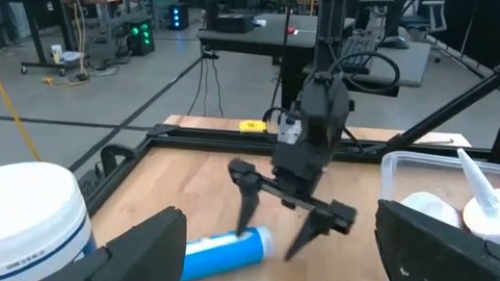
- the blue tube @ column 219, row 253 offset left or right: 46 millimeters to the left.
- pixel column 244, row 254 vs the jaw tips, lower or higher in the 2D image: Lower.
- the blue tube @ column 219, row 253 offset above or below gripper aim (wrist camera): 209 millimeters down.
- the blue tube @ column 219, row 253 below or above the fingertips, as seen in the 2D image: Below.
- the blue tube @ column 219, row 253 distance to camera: 425 millimeters.
